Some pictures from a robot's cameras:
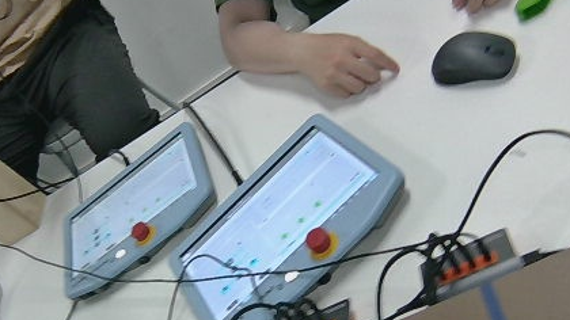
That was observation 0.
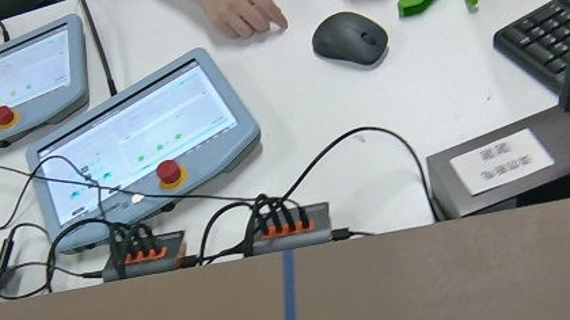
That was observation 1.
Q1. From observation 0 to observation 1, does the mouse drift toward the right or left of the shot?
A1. Left.

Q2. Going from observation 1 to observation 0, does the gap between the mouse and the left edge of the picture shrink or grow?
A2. Grow.

